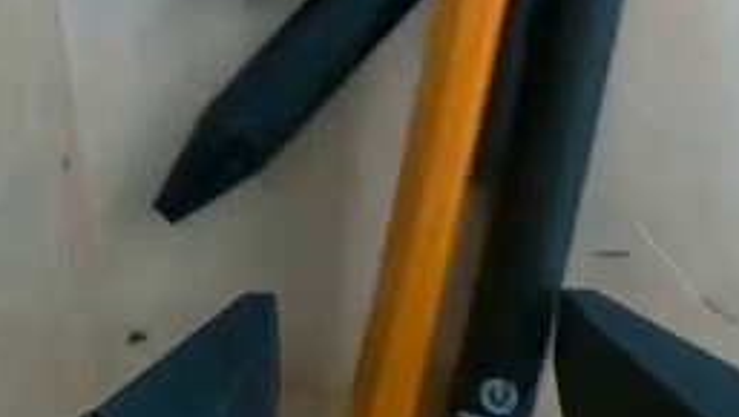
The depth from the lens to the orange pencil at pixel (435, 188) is 101 mm.
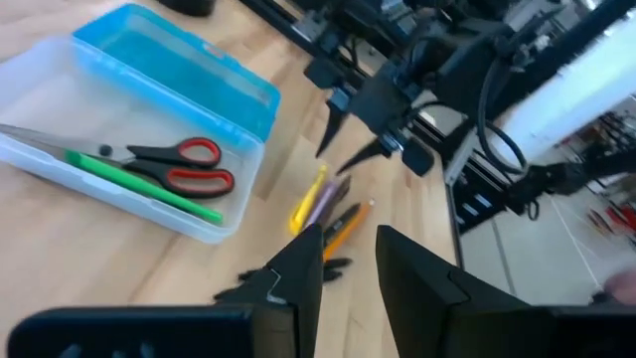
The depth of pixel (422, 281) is 68 mm.
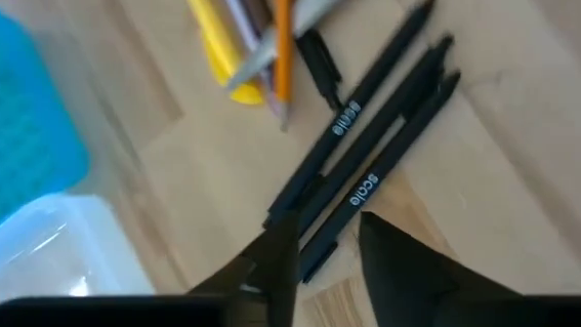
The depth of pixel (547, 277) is 142 mm.
